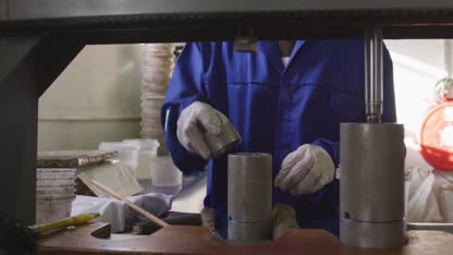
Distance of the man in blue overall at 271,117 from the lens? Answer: 1.665 m
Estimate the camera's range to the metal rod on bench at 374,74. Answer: 0.996 m
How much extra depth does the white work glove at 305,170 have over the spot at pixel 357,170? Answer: 0.403 m
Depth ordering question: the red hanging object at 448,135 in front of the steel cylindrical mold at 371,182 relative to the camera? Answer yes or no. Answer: No
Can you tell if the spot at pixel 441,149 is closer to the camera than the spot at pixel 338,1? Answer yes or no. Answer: No
